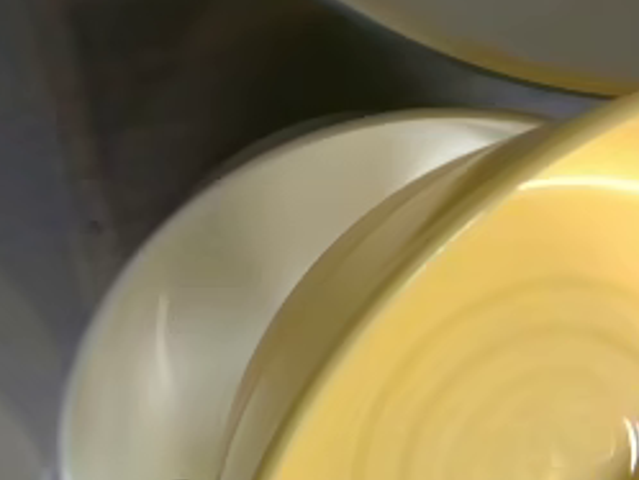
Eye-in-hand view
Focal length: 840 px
Weighing point <404, 340> against point <237, 257> for camera distance, the nearer is point <404, 340>.
From where the picture was taken, point <417, 422> is about 12 cm away.
From the viewpoint, point <239, 193> is farther than point <494, 265> by approximately 4 cm.
From the lens, point <357, 180> is about 17 cm away.
Point <494, 265> and point <237, 257> sit about 6 cm from each other.
